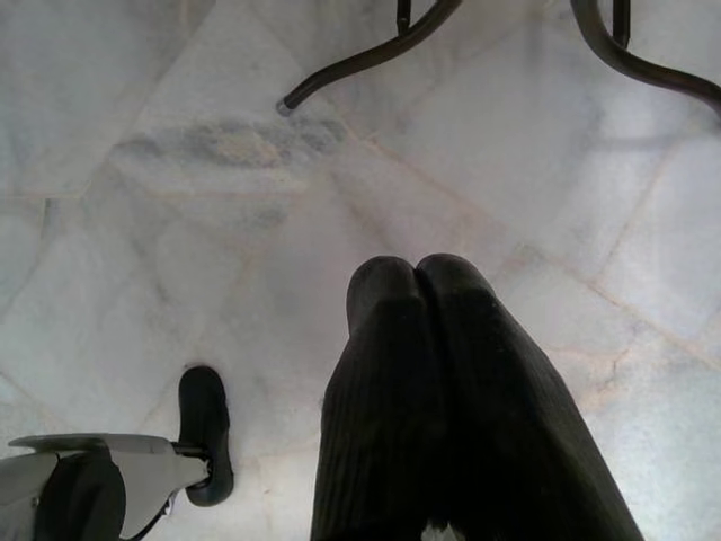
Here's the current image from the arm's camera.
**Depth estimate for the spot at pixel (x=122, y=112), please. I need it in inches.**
29.6

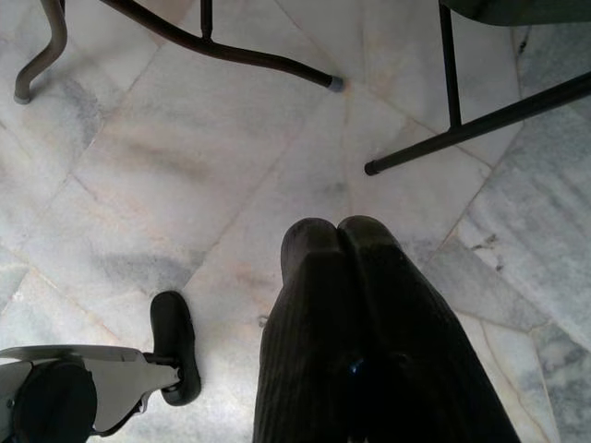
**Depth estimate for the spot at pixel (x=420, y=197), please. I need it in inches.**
25.6

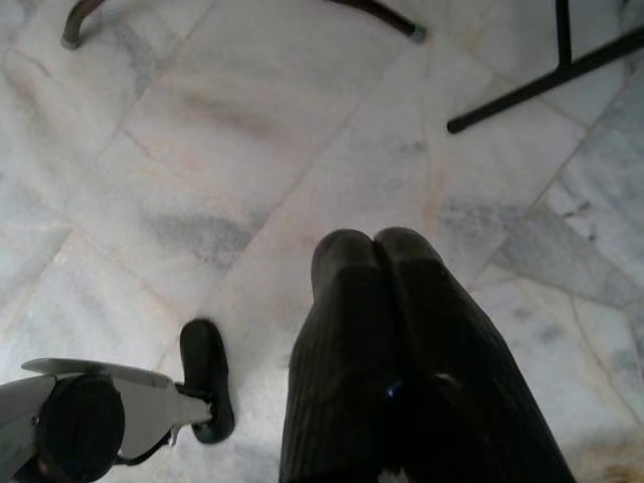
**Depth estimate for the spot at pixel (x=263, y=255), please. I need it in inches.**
25.9

